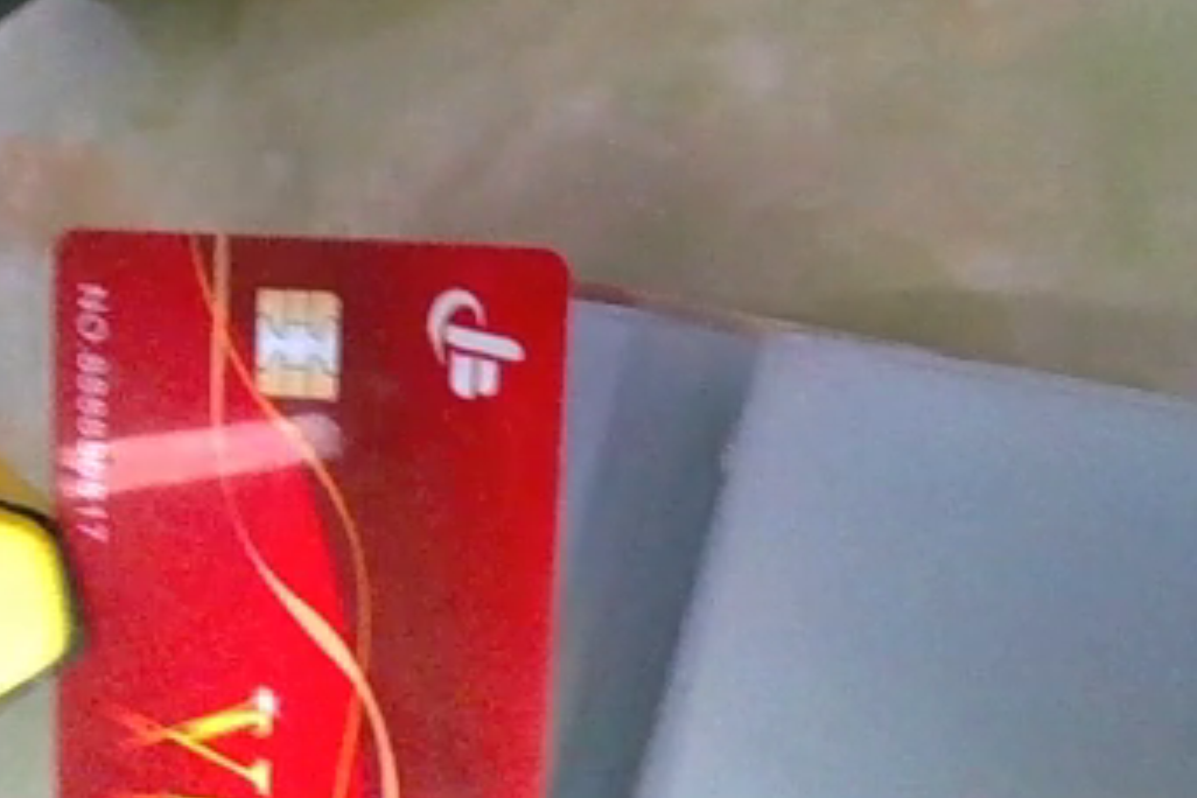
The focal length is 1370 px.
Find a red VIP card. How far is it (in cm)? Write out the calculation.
Location: (309, 428)
Edge pixels: (89, 623), (547, 645)
Apparent size = sqrt((547 - 89)^2 + (645 - 623)^2) = 459 px
Real size: about 4.9 cm
Depth = focal length * real size / apparent size = 1370 * 4.9 / 459 = 14.6 cm
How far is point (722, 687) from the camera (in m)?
0.141
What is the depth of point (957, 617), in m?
0.121
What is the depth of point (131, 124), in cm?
29.5
